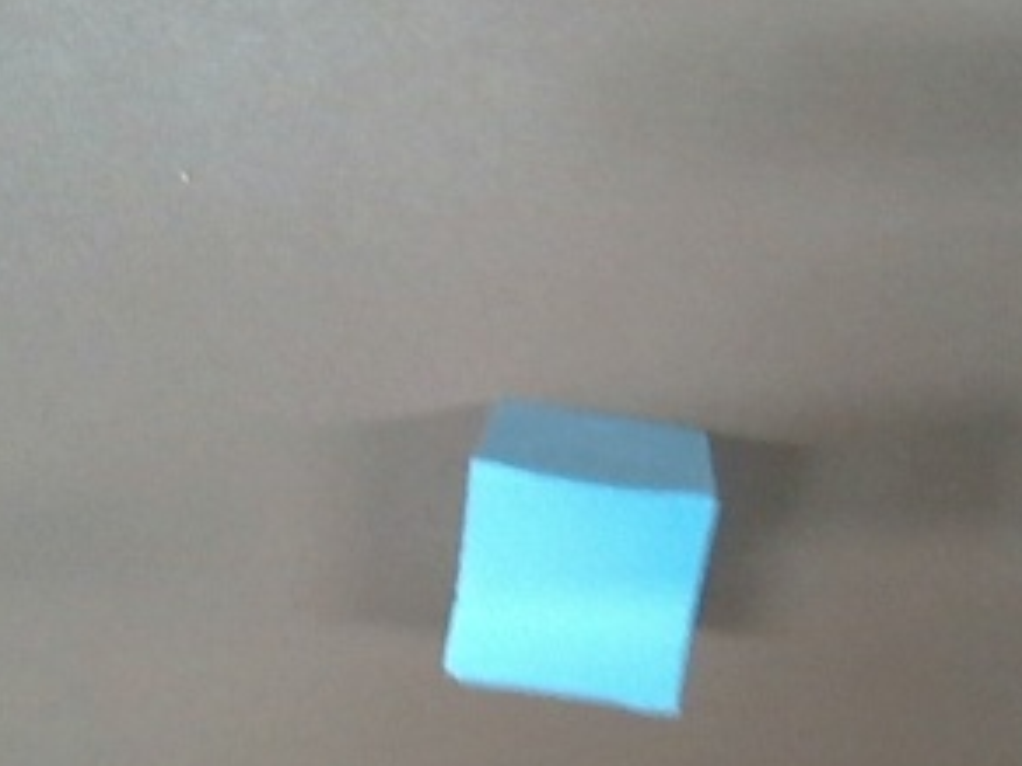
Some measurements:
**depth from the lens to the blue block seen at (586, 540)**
33.1cm.

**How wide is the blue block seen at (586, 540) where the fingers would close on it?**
About 5.9cm, judging by the image.

